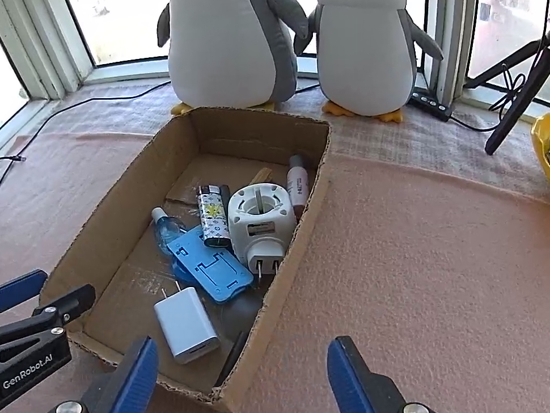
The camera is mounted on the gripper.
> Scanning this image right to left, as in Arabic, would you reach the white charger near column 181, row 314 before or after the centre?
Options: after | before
after
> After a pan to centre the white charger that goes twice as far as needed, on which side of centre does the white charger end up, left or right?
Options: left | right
right
